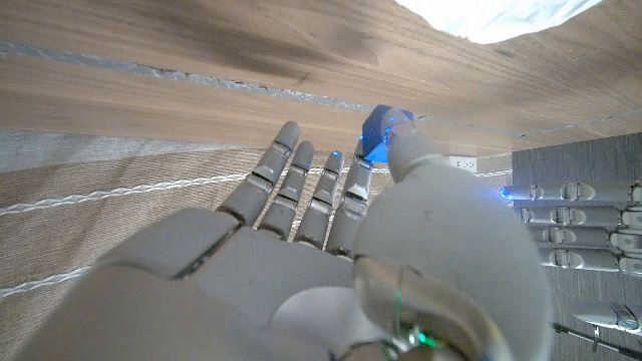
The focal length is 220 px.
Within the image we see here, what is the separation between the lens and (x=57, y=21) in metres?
0.133

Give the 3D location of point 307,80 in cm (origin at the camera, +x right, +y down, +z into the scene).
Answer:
(-1.6, -9.3, 21.0)

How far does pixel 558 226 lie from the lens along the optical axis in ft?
0.770

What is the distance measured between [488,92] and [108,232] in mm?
579

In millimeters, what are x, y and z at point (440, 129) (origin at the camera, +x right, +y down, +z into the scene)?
(202, -94, 390)

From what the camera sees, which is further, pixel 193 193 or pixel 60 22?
pixel 193 193

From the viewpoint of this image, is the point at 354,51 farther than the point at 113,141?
No

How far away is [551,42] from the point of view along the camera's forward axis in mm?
166

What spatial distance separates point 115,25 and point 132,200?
34.2 centimetres

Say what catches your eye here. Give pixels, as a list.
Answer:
- blue block (378, 130)

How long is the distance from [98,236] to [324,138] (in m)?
0.406

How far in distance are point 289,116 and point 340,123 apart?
3.17 inches

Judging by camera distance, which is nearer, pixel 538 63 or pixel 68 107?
pixel 538 63

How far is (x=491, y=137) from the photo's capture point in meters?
0.455

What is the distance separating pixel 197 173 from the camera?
0.430 meters

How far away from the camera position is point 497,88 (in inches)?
9.41

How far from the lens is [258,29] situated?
14.5 centimetres

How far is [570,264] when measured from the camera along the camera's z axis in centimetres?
22.7
